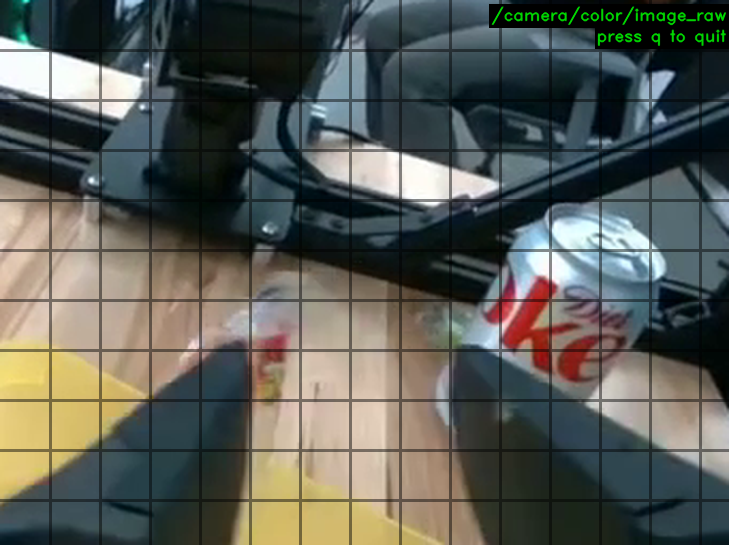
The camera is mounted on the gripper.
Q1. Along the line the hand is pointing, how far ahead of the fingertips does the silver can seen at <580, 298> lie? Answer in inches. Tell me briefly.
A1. It's 6.5 inches.

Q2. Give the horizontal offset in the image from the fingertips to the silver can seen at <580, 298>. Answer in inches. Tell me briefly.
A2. 4.2 inches to the right.

